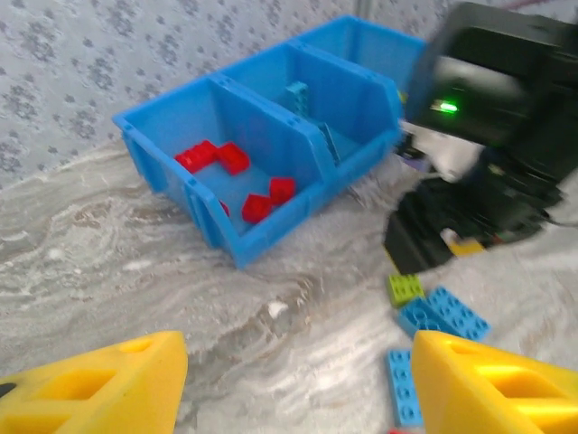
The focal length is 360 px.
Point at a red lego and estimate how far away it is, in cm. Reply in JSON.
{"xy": [257, 207], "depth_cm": 45.3}
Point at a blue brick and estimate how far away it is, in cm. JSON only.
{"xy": [418, 316], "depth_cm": 36.3}
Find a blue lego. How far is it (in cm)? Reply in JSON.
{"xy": [470, 327], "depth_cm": 35.2}
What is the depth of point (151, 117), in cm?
46.4
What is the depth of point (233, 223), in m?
0.464
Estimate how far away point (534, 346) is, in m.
0.357
